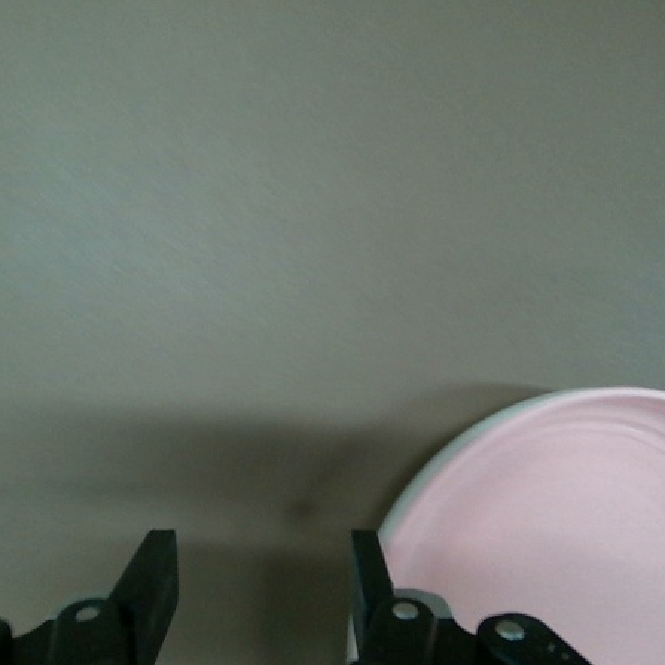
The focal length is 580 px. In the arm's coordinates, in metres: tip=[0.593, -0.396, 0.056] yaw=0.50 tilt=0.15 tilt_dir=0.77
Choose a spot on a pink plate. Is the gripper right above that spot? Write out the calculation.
Pink plate: pixel (591, 545)
Spot straight below the gripper: (248, 495)
Gap right in the picture ≈ 0.141 m
Gap up in the picture ≈ -0.028 m
Picture right, in the arm's axes = (cos(yaw), sin(yaw)) = (cos(0.50), sin(0.50)) = (0.878, 0.479)
Picture up, in the arm's axes = (-sin(yaw), cos(yaw)) = (-0.479, 0.878)
Move = gap right × picture right + gap up × picture up = 0.141 × (0.878, 0.479) + (-0.028) × (-0.479, 0.878) = (0.137, 0.043) m
Goal = tip + move = (0.593, -0.396) + (0.137, 0.043) = (0.730, -0.353) m
Length of the move = √(0.137² + 0.043²) = 0.144 m
Lined up (within 0.02 m)? 0.144 ≥ 0.02, so no
